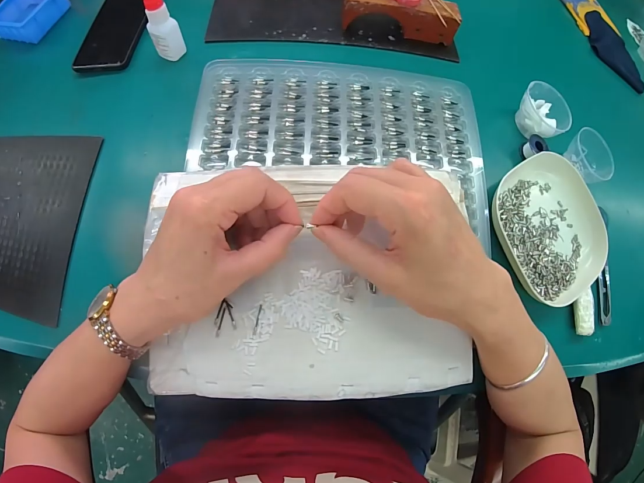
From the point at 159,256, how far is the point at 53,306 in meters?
0.17

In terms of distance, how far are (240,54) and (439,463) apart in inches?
42.09

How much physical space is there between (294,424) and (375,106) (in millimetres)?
334

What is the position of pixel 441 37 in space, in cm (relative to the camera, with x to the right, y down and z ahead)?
(15.1, -24.8, 37.1)

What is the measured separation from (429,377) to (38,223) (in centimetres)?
39.5

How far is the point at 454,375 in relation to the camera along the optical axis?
0.847ft

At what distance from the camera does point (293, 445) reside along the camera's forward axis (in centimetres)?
31.3

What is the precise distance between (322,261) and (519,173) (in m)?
0.24

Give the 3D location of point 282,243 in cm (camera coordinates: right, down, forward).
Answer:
(-2.6, 0.2, 23.8)

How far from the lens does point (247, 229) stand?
10.22 inches

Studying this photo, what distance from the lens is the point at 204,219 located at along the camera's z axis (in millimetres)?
201

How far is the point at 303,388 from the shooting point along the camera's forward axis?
24.8 centimetres

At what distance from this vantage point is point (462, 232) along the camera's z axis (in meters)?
0.21

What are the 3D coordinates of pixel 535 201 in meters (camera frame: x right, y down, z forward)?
(0.233, -0.044, 0.338)

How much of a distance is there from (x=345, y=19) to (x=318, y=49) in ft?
0.17

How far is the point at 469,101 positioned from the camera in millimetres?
328

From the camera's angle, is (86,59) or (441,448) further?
(441,448)

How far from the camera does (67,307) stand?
27.3 cm

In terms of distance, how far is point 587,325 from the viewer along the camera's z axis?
0.983 feet
